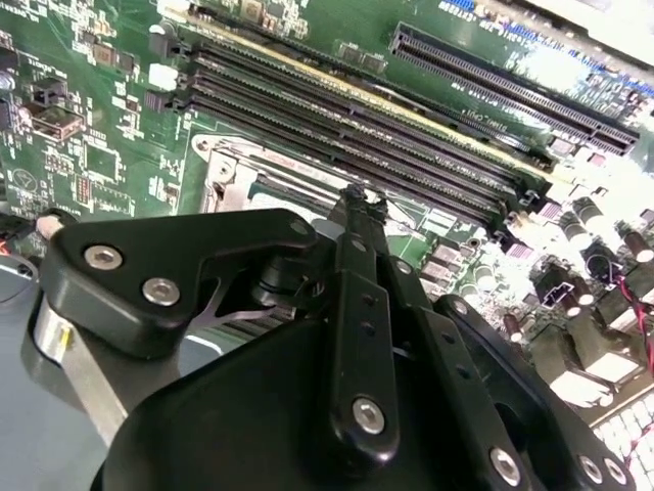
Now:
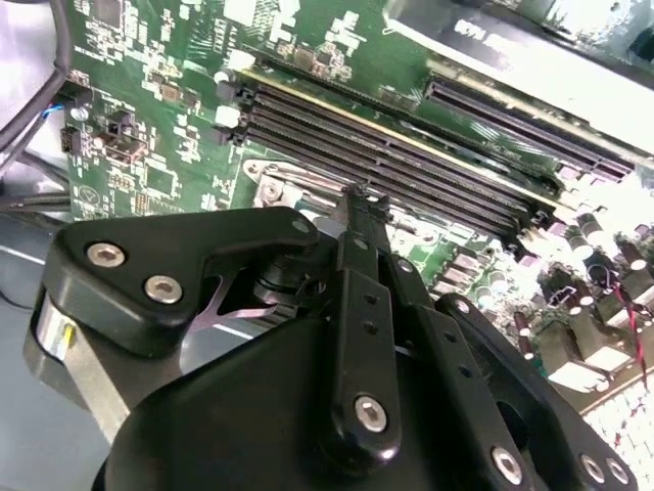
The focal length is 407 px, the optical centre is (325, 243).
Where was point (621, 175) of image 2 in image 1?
[624, 146]
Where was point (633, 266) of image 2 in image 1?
[639, 258]
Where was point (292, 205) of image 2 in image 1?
[249, 188]
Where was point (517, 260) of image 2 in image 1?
[504, 249]
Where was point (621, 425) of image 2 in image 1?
[630, 446]
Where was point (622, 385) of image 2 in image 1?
[630, 398]
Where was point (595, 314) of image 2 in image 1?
[596, 316]
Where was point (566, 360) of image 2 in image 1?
[564, 370]
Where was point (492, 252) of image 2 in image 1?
[477, 243]
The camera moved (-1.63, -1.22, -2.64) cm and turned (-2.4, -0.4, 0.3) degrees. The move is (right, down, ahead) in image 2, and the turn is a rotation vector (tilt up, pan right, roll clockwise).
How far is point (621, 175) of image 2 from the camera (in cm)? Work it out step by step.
Match in image 1: (624, 146)
Lens distortion: small
Corrected for the turn = (624, 146) rotated by (2.4, 0.4, -0.3) degrees = (631, 126)
Parallax in y = 126 − 175 = -49 px
Pixels from centre = 126 − 243 = -117 px
Depth = (focal length × move down − pixels from centre × move ahead) ÷ parallax = (407 × (-1.22) − (-117) × (-2.64)) ÷ (-49) = (-496.54 − 308.88) ÷ (-49) = -805.42 ÷ (-49) = 16.4 cm
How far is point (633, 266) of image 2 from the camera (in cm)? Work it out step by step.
Match in image 1: (639, 258)
Lens distortion: small
Corrected for the turn = (639, 258) rotated by (2.4, 0.4, -0.3) degrees = (643, 239)
Parallax in y = 239 − 266 = -27 px
Pixels from centre = 239 − 243 = -4 px
Depth = (focal length × move down − pixels from centre × move ahead) ÷ parallax = (407 × (-1.22) − (-4) × (-2.64)) ÷ (-27) = (-496.54 − 10.56) ÷ (-27) = -507.1 ÷ (-27) = 18.8 cm
